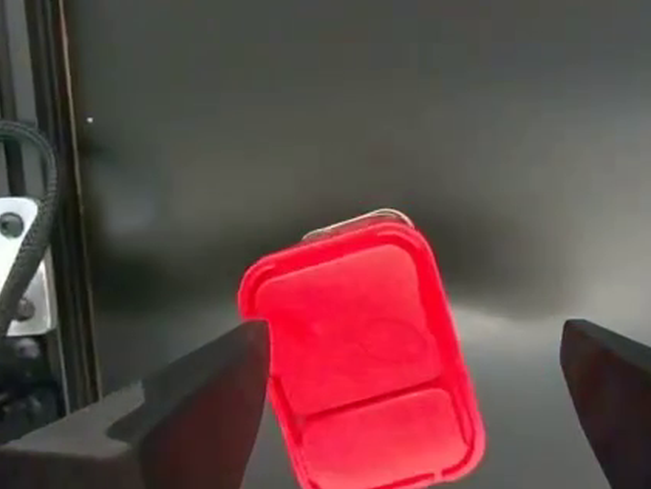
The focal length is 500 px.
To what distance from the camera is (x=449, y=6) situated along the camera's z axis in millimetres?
184

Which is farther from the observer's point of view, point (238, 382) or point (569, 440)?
point (569, 440)

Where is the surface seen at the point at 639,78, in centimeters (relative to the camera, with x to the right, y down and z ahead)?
(11.8, -6.3, 17.7)

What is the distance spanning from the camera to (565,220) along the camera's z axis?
7.35 inches

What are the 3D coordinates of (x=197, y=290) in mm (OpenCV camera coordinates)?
(-52, 19, 210)

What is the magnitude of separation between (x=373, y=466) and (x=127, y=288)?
0.136m

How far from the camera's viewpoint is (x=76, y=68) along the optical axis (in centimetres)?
20.6

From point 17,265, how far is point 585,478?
0.227 m

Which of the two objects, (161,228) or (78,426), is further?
(161,228)

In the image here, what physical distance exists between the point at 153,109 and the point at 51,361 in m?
0.105

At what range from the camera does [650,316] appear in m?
0.186

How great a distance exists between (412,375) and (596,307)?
11.2 cm

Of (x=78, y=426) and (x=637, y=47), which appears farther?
(x=637, y=47)

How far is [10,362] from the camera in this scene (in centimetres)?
19.3

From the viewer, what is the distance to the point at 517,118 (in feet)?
0.607

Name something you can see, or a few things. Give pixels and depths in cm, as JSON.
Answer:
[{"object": "red blocky spice container", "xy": [365, 362], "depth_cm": 11.9}]

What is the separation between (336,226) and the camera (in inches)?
7.74

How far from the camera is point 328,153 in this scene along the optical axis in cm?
19.6
